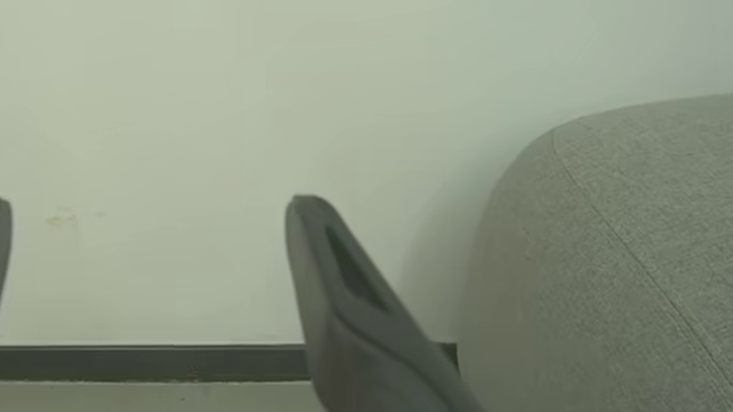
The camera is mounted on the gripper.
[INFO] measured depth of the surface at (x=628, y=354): 15 inches
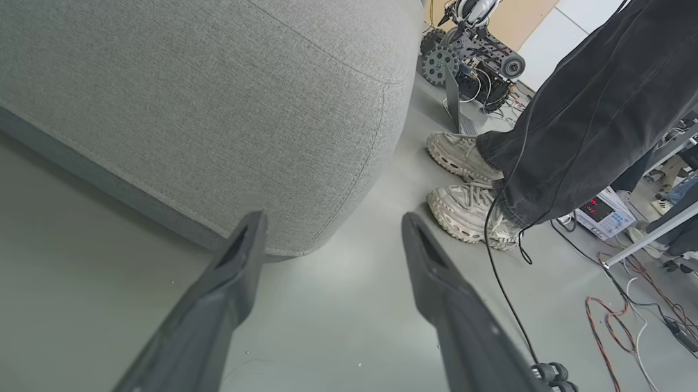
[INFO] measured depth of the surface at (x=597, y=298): 39 inches
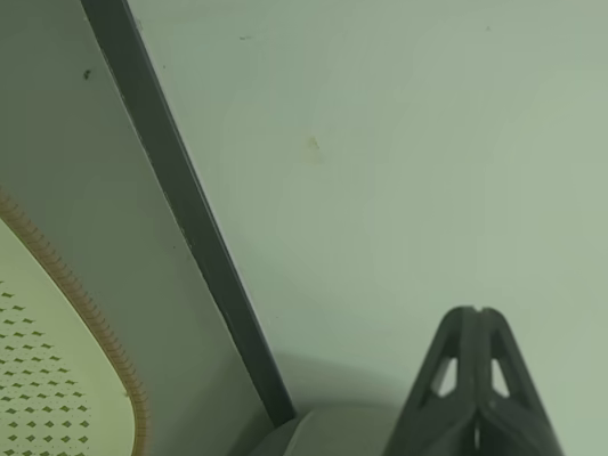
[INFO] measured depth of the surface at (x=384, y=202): 25 inches
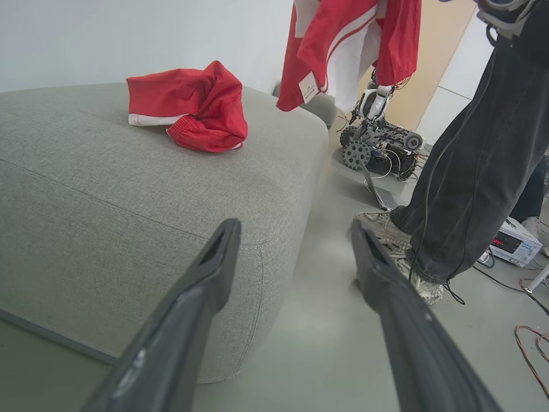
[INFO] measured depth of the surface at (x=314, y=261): 34 inches
